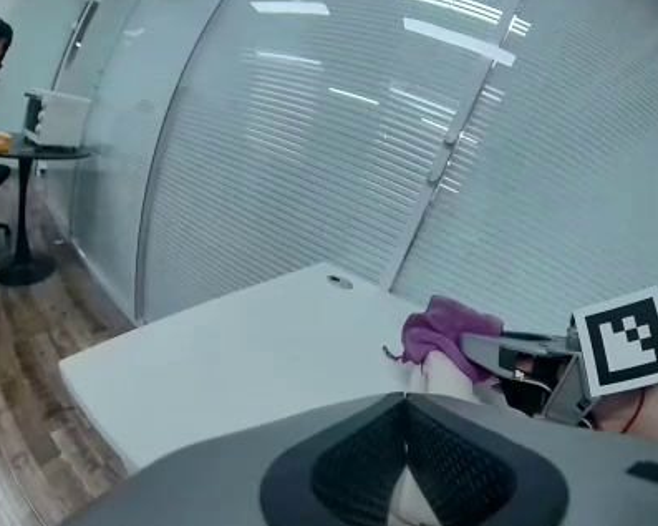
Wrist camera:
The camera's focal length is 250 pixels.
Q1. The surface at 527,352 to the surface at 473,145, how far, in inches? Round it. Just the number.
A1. 23

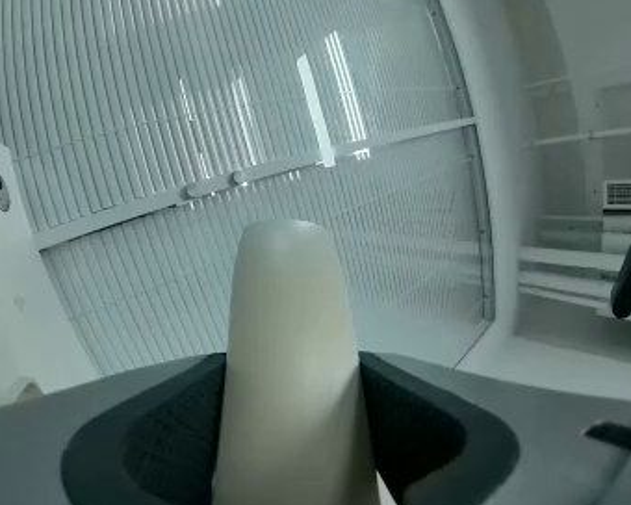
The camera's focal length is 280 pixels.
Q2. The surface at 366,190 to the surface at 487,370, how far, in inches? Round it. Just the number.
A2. 57

